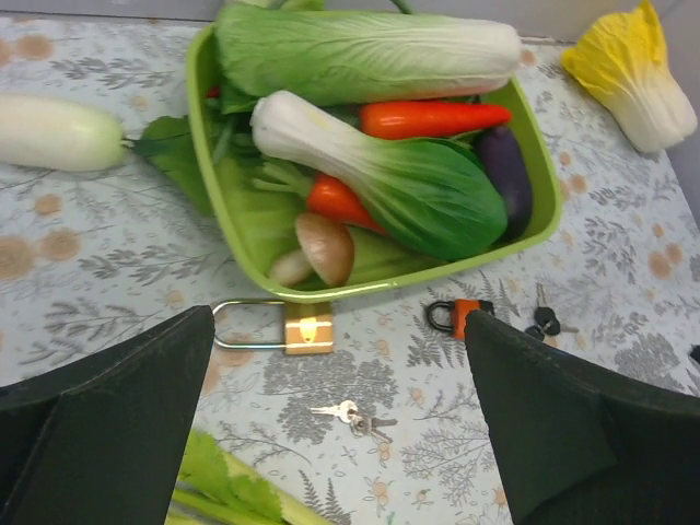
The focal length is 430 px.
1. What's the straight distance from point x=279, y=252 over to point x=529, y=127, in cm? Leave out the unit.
31
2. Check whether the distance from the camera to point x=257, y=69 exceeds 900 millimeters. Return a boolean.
False
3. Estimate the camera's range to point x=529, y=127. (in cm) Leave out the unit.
47
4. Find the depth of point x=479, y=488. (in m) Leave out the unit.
0.42
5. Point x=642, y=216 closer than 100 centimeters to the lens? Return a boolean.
True
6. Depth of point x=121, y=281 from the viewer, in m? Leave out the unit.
0.37
